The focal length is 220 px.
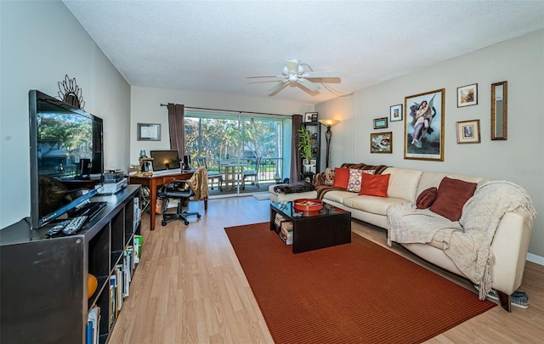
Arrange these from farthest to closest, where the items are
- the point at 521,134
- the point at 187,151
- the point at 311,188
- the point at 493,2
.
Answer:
the point at 187,151
the point at 311,188
the point at 521,134
the point at 493,2

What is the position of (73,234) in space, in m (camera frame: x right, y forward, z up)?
(-0.89, 0.99, -0.28)

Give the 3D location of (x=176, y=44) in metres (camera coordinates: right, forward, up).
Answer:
(-1.16, 2.69, 1.55)

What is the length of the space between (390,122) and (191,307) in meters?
4.08

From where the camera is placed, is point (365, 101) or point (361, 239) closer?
point (361, 239)

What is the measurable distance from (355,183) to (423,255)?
1.82m

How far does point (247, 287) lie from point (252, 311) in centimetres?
29

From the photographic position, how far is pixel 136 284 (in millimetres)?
1887

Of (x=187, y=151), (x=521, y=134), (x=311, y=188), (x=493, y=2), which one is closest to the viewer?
(x=493, y=2)

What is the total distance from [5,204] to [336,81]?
4.26 m

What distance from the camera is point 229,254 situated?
2457 millimetres

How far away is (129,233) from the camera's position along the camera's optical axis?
2.07 metres

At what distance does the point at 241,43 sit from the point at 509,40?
3.06m

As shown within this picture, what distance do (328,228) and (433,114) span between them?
243cm

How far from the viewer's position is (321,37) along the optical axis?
2.47m

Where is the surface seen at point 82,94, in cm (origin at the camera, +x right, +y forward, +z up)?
(-196, 229, 80)

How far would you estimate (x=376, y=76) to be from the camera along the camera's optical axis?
3775 millimetres

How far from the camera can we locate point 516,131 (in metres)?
2.48

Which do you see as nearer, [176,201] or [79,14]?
[79,14]

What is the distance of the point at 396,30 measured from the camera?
7.61ft

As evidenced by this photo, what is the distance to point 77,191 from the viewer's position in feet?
4.70

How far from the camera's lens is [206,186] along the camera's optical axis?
3689 mm

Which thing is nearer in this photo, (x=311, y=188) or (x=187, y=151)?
(x=311, y=188)
